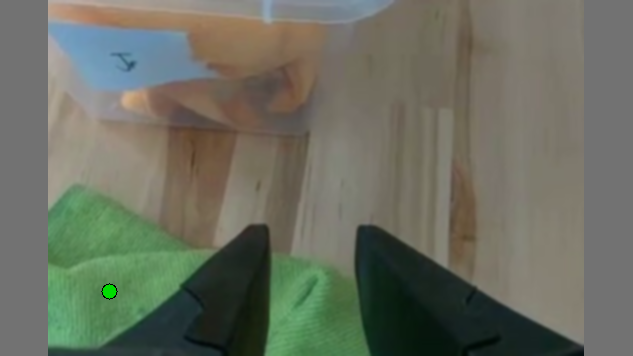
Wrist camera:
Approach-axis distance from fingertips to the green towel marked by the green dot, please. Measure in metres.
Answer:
0.105 meters
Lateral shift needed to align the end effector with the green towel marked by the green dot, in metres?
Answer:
Left: 0.088 meters
